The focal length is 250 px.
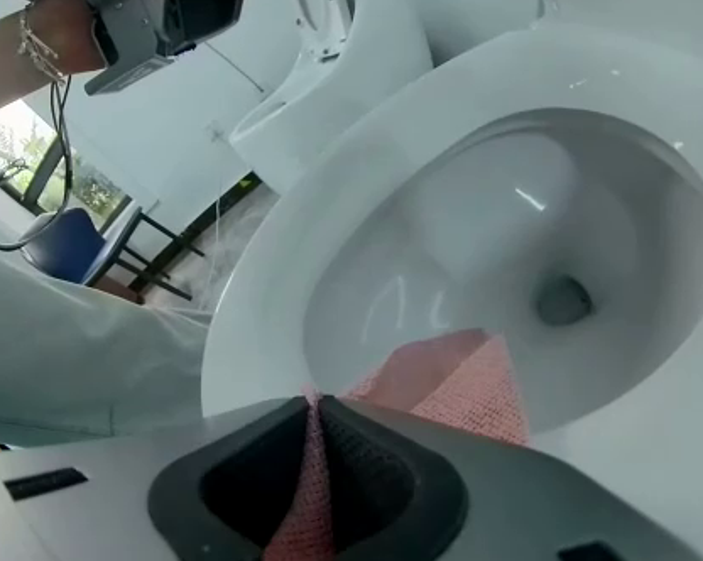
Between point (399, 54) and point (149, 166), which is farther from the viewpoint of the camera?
point (149, 166)

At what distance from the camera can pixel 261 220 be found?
46.25 inches

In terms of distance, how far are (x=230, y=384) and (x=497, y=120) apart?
0.979 feet

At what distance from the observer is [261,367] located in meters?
0.145

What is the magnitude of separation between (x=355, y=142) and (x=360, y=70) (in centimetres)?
49.1

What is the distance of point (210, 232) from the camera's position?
137.7cm

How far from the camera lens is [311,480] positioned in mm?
94

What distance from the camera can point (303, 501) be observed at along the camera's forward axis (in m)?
0.089

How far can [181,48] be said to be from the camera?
129 mm

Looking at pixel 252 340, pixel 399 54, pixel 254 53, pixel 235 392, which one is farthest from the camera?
pixel 254 53

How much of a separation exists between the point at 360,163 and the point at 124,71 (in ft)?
0.633

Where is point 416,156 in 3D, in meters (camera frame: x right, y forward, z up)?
(0.058, 0.205, 0.105)

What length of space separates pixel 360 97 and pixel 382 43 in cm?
14.8

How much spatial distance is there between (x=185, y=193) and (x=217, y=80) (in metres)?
0.672

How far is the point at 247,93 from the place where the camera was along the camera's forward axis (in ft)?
3.495

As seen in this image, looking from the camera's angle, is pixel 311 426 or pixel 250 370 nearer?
pixel 311 426

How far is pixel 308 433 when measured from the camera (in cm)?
9.9

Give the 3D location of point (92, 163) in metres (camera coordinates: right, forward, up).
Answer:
(-1.432, 0.917, 0.664)

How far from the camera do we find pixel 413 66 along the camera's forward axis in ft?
1.834

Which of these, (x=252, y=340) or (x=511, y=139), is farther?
(x=511, y=139)

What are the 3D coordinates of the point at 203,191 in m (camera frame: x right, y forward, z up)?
(-0.874, 1.317, 0.534)

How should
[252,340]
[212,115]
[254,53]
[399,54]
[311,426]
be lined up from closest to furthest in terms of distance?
[311,426] < [252,340] < [399,54] < [254,53] < [212,115]

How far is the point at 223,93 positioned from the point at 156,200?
2.438 feet
